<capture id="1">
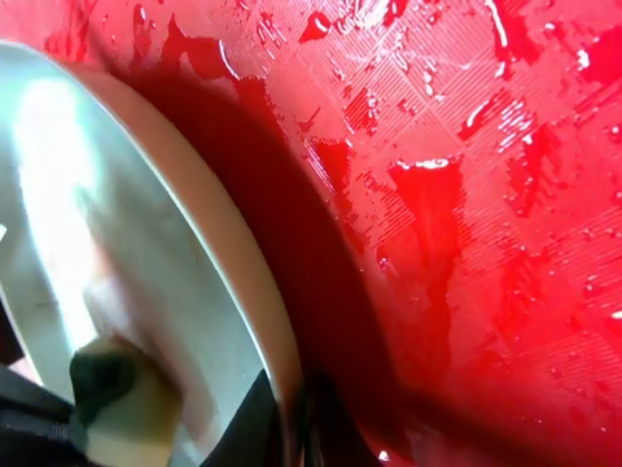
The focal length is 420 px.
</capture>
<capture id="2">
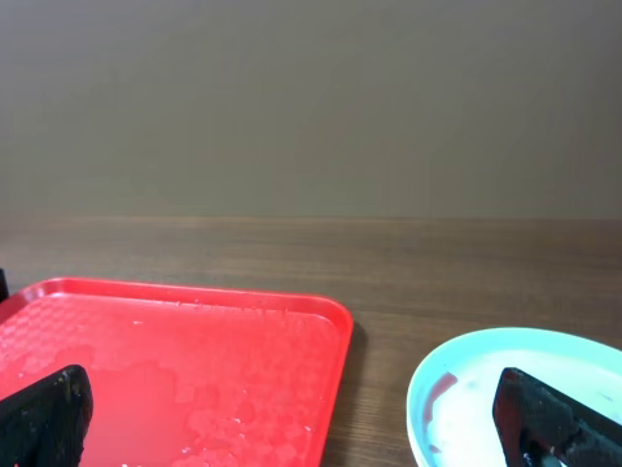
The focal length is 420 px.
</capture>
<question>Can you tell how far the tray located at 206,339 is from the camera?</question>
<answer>40.2 centimeters</answer>
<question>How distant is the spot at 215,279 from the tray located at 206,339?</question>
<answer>11.8 centimeters</answer>
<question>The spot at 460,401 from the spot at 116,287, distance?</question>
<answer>38.7 centimeters</answer>
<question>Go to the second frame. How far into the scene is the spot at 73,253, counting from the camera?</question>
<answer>61.3 centimeters</answer>
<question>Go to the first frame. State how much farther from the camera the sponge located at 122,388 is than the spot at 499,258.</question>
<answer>7.1 centimeters</answer>
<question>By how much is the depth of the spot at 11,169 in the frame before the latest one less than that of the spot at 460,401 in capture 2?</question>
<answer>14.5 centimeters</answer>
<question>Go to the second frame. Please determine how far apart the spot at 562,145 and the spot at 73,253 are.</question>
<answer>69.1 centimeters</answer>
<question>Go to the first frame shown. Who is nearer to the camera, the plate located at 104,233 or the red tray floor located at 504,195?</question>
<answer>The red tray floor</answer>
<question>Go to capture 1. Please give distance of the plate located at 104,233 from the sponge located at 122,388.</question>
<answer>5.2 centimeters</answer>
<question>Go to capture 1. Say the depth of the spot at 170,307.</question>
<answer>12.8 centimeters</answer>
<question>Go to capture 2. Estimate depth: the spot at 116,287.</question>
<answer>48.6 centimeters</answer>
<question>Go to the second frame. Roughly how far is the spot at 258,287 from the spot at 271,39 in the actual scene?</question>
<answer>32.7 centimeters</answer>
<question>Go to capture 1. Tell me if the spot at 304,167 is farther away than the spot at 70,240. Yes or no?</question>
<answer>No</answer>
